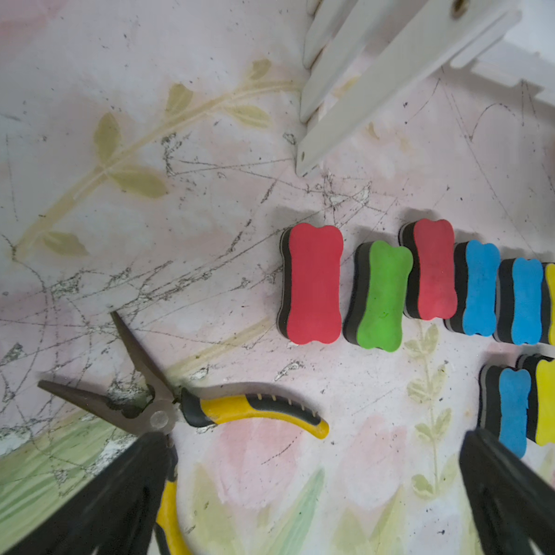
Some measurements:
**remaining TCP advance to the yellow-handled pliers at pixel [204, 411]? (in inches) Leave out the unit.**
2.5

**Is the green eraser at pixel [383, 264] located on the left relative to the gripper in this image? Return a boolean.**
False

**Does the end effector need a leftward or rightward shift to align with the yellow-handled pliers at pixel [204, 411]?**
left

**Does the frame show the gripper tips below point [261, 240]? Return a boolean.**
True

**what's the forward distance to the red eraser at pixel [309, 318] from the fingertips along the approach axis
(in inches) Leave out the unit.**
4.0

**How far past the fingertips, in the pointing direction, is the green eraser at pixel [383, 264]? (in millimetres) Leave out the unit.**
135

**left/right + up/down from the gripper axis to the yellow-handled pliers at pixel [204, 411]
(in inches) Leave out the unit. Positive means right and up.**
(-2.5, -2.3)

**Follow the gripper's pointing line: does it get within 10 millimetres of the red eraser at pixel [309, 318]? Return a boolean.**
False

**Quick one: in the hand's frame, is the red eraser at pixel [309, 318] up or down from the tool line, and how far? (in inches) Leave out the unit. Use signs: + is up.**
-1.0

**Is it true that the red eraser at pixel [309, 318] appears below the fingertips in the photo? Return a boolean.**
False

